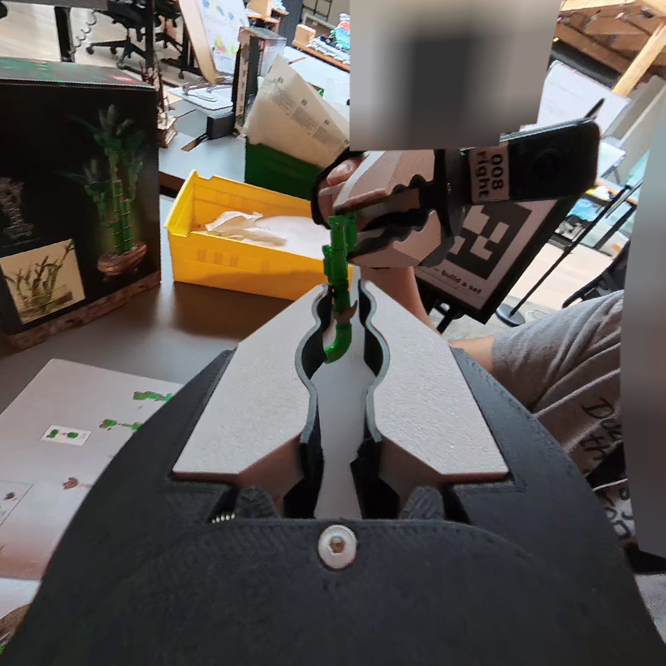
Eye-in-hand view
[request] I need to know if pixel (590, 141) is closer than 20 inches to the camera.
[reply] yes
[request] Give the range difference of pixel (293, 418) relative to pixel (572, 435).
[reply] Looks like -10.0 inches.
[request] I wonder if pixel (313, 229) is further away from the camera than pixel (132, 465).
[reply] yes
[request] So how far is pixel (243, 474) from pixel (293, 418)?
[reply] approx 0.6 inches
